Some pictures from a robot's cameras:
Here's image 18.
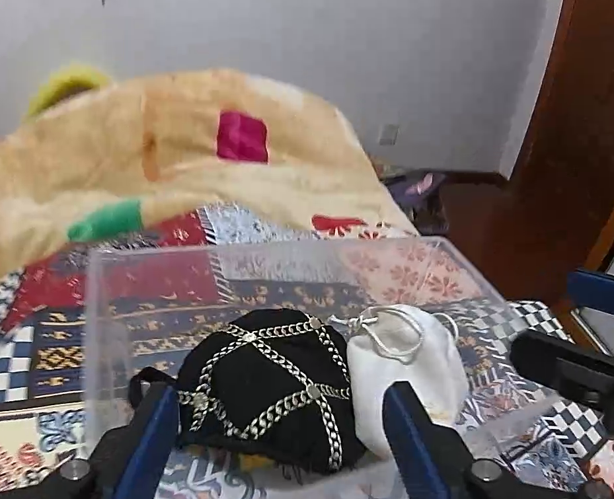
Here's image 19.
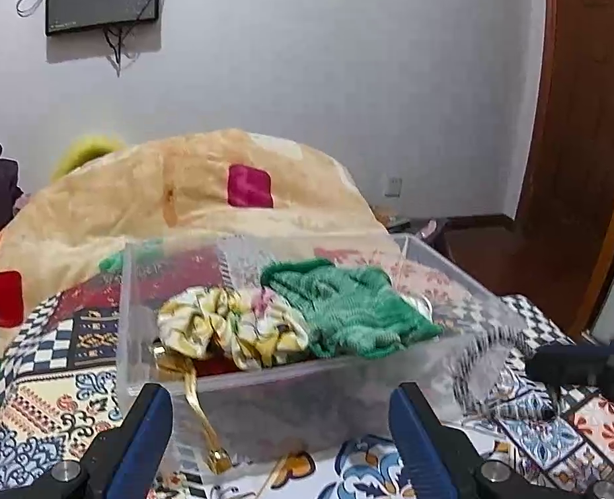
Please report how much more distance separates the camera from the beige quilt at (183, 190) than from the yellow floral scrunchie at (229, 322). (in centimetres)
48.5 cm
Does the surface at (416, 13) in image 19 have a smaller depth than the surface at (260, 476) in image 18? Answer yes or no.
no
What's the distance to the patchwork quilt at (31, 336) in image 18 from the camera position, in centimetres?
24.2 cm
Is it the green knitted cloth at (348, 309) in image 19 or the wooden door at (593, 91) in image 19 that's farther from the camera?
the wooden door
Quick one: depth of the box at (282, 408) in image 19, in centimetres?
19.5 cm
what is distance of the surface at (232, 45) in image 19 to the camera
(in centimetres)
136.1 cm
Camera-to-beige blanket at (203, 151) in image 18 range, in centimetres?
59.7 cm
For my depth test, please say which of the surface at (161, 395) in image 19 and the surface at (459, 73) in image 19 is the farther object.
the surface at (459, 73) in image 19
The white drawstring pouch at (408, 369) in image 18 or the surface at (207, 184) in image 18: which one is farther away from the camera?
the surface at (207, 184) in image 18
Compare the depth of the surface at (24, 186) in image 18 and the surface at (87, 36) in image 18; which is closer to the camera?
the surface at (24, 186) in image 18
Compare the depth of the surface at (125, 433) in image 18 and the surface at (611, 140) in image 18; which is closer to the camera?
the surface at (125, 433) in image 18
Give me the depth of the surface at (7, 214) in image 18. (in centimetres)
44.9 cm
